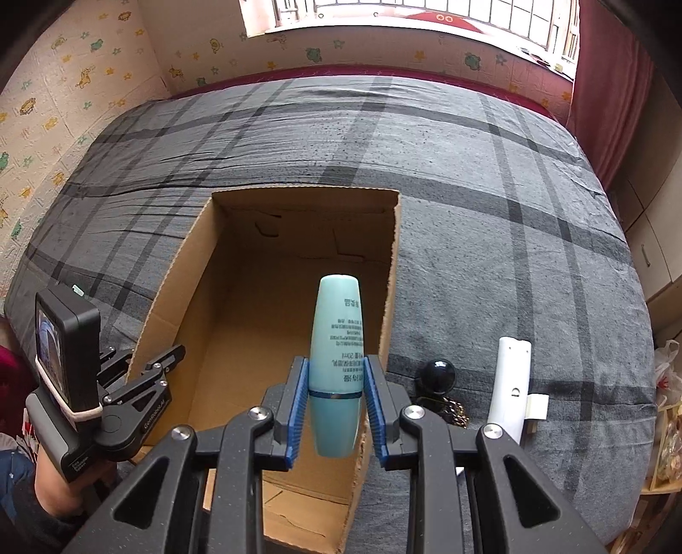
The white charger plug is at a depth of 20.8 centimetres.
Measured point to point, the white charger plug near (x=538, y=405) and the white remote near (x=512, y=379) are 4.8 centimetres apart.
Of the open cardboard box and the pale teal bottle, the lower depth value goes to the pale teal bottle.
